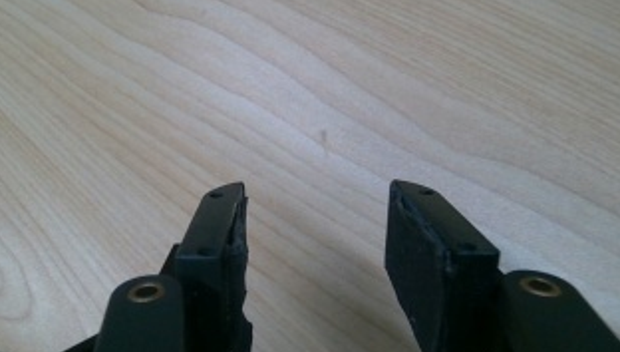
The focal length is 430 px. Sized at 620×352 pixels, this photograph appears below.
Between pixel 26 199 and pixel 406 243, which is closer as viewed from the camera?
pixel 406 243

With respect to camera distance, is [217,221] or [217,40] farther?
[217,40]

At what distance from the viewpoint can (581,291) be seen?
121 millimetres

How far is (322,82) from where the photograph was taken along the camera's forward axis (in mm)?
154

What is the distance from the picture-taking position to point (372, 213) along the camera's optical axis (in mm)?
133

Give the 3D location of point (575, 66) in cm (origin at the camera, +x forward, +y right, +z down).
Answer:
(15.0, 8.8, -3.6)

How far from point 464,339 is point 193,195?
9.4 centimetres

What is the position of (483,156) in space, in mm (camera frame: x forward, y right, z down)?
(139, 54, -6)

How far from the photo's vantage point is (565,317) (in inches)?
2.52

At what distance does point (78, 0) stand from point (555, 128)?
0.19m

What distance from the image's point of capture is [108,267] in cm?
13.1

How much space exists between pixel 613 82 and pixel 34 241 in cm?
19.7

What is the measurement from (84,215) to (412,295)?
4.31 inches

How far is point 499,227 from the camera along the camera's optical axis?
0.425 feet

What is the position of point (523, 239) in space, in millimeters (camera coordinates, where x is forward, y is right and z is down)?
(128, 61, 18)

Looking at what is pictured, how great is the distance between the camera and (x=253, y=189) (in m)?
0.14

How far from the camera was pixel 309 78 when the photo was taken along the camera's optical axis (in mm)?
155

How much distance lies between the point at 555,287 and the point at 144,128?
13.2 cm

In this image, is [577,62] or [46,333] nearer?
[46,333]

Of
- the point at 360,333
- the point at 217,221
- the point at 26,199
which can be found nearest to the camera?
the point at 217,221

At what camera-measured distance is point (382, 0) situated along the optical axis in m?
0.17

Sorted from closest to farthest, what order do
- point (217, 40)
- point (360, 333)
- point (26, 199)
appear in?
point (360, 333), point (26, 199), point (217, 40)

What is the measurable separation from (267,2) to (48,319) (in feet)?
0.45
